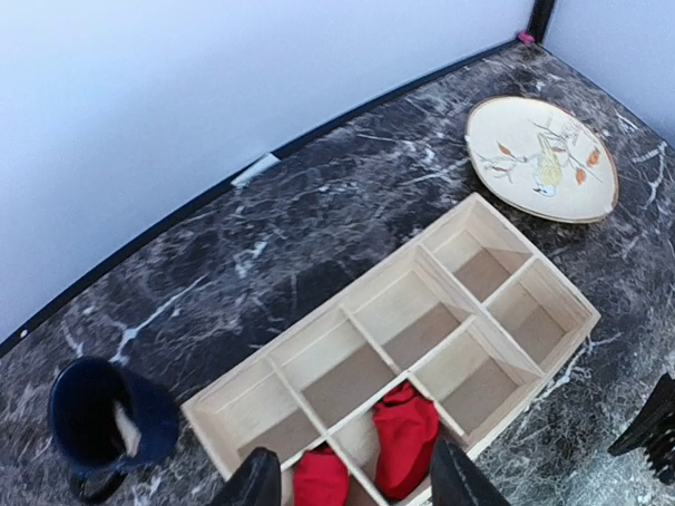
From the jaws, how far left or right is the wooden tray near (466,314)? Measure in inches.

right 3.9

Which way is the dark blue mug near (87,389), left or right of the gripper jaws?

left

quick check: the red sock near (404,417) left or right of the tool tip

right

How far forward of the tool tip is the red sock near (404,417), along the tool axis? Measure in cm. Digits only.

13.0

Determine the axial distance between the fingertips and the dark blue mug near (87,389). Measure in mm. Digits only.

127

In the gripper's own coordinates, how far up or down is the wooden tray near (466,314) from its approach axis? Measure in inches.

down 3.3

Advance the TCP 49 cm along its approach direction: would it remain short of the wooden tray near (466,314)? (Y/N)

N

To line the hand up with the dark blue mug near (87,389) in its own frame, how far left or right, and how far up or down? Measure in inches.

left 8.5 and down 4.5

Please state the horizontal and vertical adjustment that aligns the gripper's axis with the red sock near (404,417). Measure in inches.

right 1.6 and down 4.9

